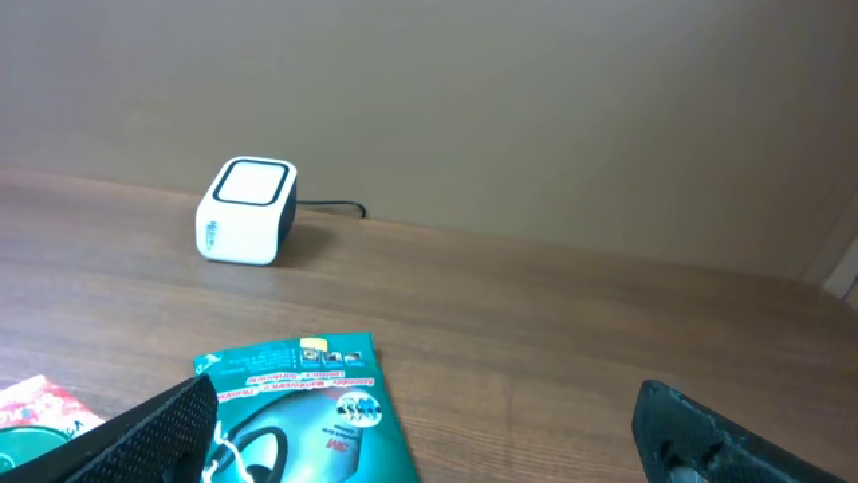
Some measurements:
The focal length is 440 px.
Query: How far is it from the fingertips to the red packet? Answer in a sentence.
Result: The fingertips are 0.287 m from the red packet.
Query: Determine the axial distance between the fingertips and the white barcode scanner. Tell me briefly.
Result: About 0.369 m.
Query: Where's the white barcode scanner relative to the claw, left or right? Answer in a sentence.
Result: The answer is left.
